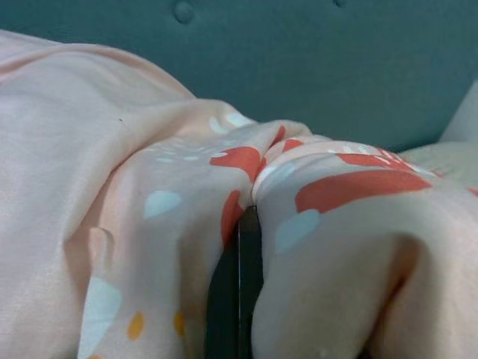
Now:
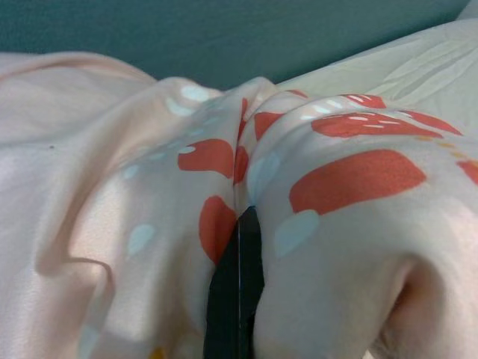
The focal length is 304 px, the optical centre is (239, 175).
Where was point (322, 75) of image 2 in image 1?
hidden
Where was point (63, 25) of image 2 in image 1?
hidden
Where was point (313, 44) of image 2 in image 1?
hidden
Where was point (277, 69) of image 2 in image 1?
hidden
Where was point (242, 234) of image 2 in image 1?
on the gripper
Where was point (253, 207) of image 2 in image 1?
on the gripper
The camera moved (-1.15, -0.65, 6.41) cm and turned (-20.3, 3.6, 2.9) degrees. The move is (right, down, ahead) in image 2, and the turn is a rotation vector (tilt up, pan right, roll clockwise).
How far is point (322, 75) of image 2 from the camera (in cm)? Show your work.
In image 1: hidden, so can't triangulate
Depth ≈ 44.4 cm
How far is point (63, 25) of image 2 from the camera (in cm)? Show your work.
In image 1: hidden, so can't triangulate
Depth ≈ 26.7 cm
